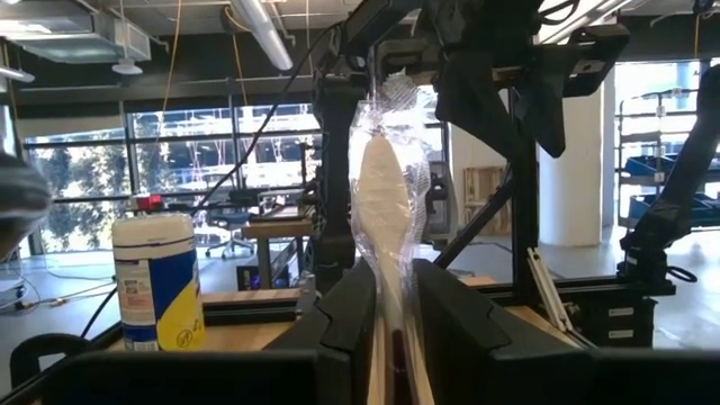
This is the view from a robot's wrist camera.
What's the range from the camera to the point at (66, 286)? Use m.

3.63

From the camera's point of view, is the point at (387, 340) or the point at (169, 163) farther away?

point at (169, 163)

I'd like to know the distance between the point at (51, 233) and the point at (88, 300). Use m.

1.80

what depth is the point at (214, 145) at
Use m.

4.47

